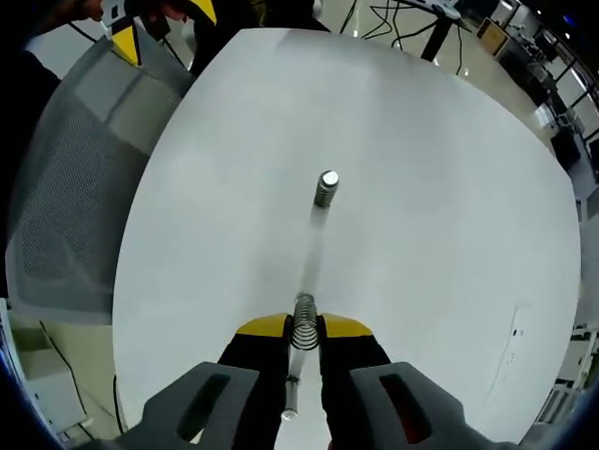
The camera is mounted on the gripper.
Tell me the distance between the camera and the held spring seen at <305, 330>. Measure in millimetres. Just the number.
107
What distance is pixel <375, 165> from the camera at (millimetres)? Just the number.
216
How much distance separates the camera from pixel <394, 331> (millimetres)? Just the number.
179
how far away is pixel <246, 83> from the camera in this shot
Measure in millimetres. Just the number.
244
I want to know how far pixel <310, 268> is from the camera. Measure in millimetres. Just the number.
193
